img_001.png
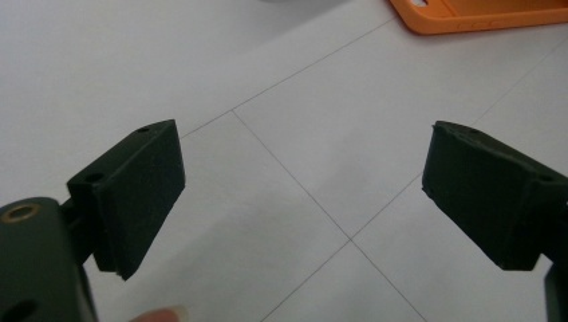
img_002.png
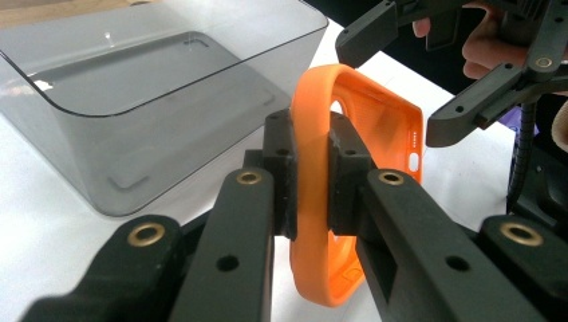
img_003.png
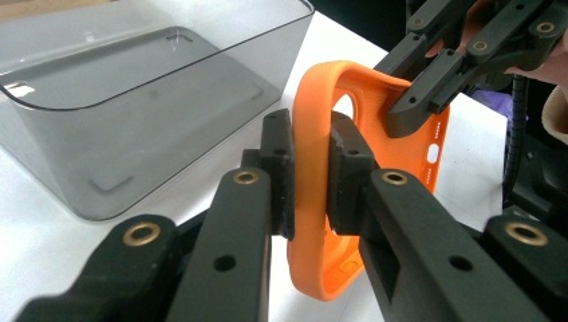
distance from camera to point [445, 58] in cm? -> 17.2
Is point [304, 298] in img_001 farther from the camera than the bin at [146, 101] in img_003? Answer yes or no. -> no
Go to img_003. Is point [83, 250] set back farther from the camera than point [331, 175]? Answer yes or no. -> yes
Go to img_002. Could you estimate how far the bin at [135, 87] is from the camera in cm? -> 27.4
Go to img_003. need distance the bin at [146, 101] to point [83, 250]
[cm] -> 10.2
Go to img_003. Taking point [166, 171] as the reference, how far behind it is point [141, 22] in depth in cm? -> 12.5
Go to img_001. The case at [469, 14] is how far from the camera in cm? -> 21.8
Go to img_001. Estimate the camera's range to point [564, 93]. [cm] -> 18.6
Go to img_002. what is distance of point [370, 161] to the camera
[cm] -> 8.5
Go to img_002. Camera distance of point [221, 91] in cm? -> 18.5
